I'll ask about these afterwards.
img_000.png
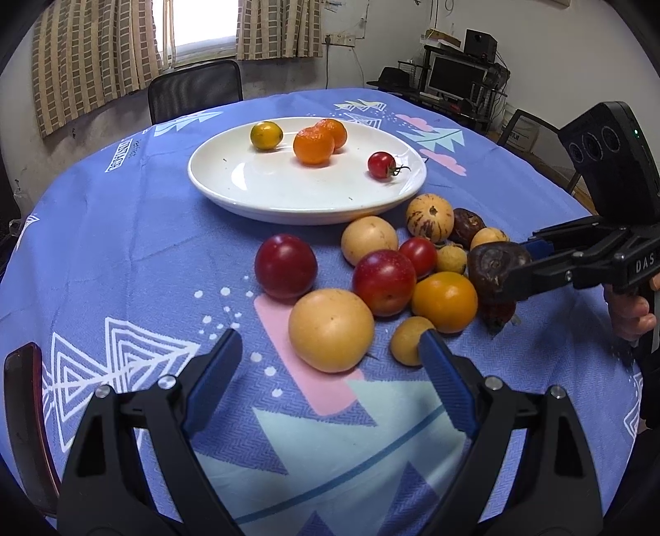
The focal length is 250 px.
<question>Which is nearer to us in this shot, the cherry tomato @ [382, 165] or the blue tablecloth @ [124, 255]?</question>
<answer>The blue tablecloth.</answer>
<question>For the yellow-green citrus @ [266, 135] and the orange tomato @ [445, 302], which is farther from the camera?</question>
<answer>I think the yellow-green citrus.</answer>
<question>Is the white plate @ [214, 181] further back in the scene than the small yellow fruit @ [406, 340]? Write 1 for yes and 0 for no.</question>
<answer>1</answer>
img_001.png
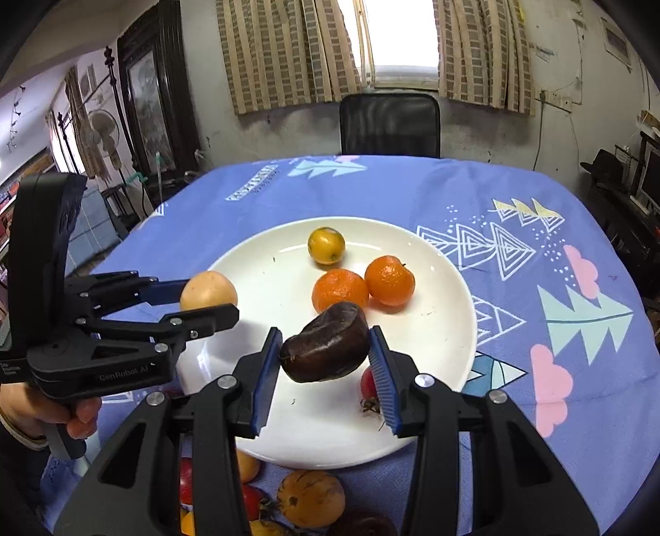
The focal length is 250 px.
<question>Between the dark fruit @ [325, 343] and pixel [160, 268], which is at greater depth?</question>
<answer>Pixel [160, 268] is the more distant one.</answer>
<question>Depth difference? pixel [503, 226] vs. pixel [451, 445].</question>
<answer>My estimate is 236 millimeters.</answer>
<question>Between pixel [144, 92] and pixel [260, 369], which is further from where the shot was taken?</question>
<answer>That would be pixel [144, 92].</answer>
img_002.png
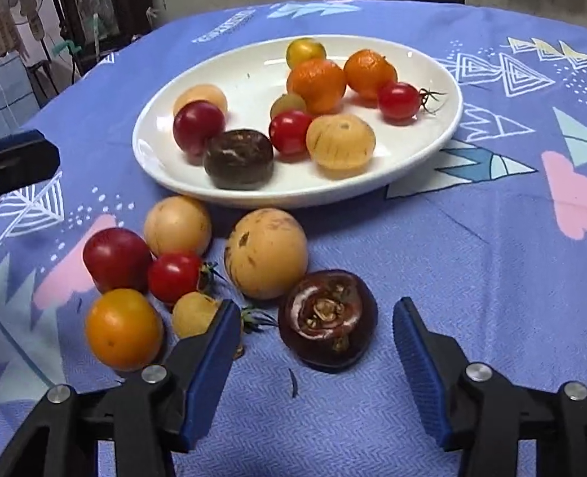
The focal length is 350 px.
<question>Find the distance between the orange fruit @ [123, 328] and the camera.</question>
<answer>Somewhere near 137 millimeters.</answer>
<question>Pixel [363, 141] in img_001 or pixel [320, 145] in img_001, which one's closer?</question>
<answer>Pixel [363, 141] in img_001 is nearer the lens.</answer>
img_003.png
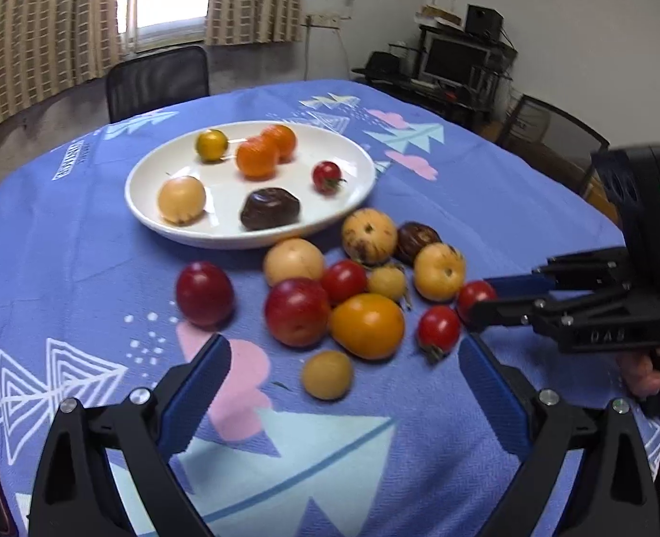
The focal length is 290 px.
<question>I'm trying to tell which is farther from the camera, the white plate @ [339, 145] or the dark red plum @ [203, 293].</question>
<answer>It's the white plate.</answer>
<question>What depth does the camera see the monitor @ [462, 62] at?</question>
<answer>It's 1262 millimeters away.</answer>
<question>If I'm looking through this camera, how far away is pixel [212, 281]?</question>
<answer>164 millimeters, roughly.</answer>
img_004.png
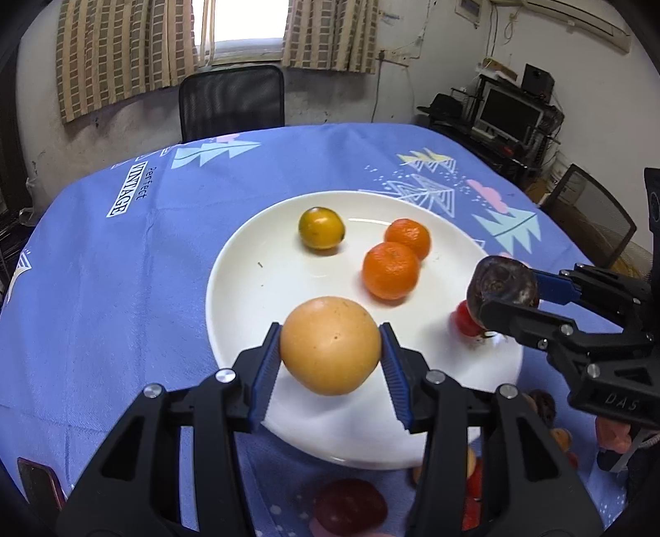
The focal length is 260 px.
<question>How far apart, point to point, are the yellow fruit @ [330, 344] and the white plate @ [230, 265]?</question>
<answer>About 123 millimeters, straight-line.</answer>
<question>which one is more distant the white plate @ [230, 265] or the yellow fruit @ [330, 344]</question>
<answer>The more distant is the white plate.</answer>
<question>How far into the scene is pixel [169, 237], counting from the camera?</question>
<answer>Around 236 millimeters.</answer>
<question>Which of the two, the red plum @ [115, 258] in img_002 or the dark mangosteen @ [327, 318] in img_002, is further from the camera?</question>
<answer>Looks like the red plum.</answer>
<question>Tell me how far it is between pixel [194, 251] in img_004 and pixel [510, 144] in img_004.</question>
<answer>Around 1579 millimeters.</answer>
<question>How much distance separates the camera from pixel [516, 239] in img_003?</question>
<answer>265 millimeters or so.</answer>
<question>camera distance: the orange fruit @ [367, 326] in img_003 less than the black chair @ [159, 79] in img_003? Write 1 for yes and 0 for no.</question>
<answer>1</answer>
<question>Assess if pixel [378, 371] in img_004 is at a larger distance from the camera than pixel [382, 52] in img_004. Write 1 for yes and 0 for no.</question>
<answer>0</answer>
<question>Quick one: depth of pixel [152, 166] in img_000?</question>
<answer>It's 285 millimeters away.</answer>
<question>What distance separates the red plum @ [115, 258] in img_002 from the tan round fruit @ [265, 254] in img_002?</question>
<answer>Best guess: 81 millimeters.</answer>
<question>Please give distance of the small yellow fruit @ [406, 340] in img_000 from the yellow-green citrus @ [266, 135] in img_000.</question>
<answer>Straight line: 279 millimeters.</answer>
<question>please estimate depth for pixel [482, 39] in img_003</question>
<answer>The camera is 1056 millimeters from pixel [482, 39] in img_003.</answer>
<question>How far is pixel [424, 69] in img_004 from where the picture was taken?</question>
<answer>Estimated at 1119 millimeters.</answer>
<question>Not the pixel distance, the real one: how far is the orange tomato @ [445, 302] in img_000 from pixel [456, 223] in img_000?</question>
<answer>I'd say 99 millimeters.</answer>
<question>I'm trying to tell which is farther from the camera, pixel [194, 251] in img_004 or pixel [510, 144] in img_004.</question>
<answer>Pixel [510, 144] in img_004, it's more distant.</answer>
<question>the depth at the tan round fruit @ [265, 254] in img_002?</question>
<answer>Its depth is about 147 millimeters.</answer>
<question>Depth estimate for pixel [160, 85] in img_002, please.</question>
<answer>380 millimeters, roughly.</answer>
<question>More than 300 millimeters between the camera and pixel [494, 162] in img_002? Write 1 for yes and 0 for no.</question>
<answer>0</answer>
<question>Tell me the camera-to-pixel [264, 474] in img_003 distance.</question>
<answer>Somewhere near 113 millimeters.</answer>
